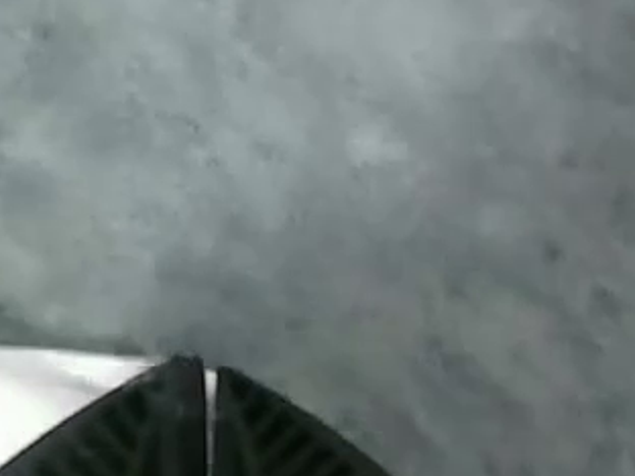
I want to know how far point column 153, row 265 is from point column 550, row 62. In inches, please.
2.6 inches.

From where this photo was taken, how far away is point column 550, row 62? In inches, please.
5.4 inches.

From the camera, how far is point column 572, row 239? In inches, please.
5.5 inches.

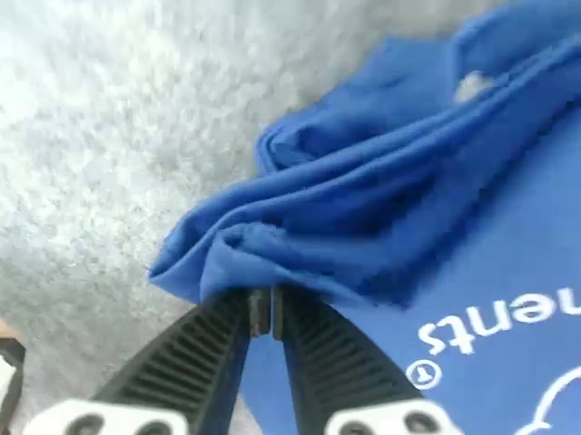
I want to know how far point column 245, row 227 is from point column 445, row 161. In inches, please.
2.4 inches.

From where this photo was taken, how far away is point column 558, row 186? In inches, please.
4.6 inches.

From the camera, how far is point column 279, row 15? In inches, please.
4.6 inches.

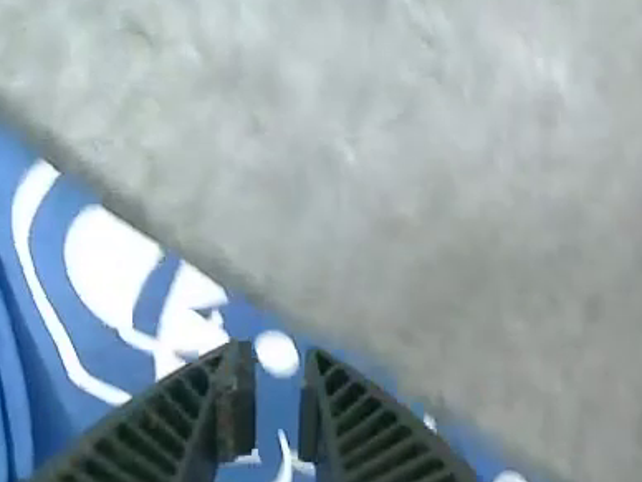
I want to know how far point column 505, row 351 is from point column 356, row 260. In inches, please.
2.0 inches.

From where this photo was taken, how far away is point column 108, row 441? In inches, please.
3.8 inches.

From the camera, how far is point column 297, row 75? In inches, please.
8.2 inches.

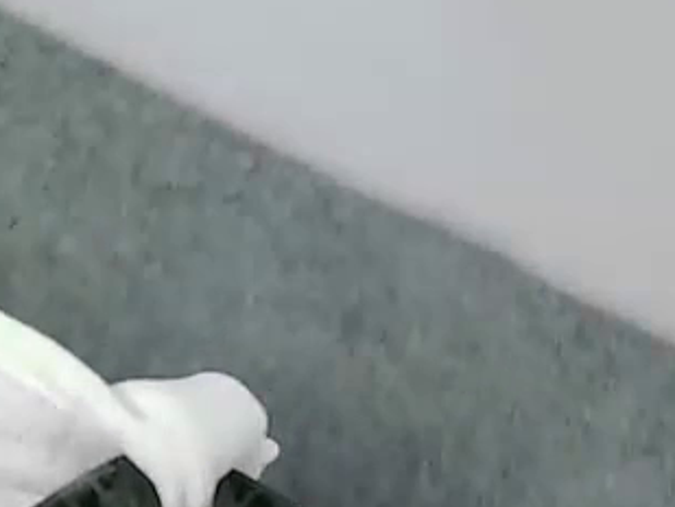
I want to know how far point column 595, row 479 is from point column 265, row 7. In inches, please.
6.9 inches.

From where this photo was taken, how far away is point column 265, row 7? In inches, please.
11.5 inches.

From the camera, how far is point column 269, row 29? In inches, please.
11.8 inches.

